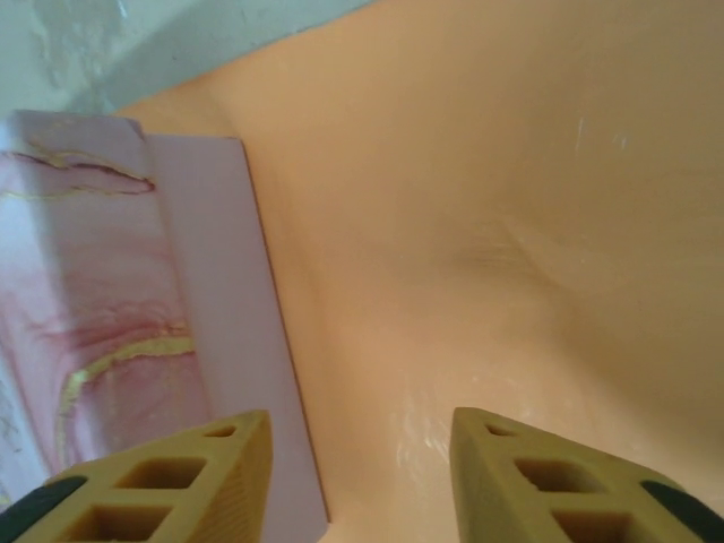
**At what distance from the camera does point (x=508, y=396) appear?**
0.117 m

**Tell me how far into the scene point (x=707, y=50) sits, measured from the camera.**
0.082 m

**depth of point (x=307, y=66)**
0.133 m

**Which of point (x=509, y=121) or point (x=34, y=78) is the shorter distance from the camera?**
point (x=509, y=121)

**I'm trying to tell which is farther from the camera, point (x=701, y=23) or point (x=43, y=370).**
point (x=43, y=370)

